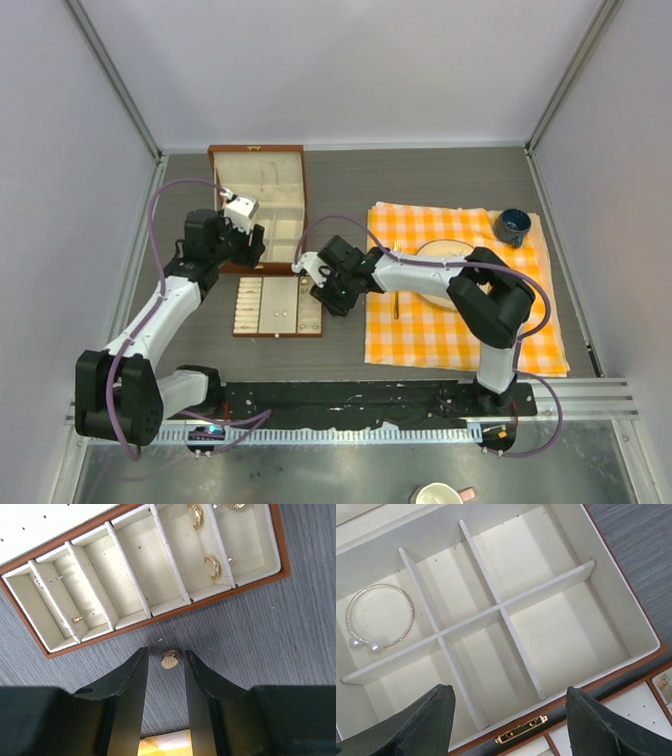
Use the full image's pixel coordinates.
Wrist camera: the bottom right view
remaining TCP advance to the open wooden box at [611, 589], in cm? 11.1 cm
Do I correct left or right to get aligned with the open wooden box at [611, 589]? right
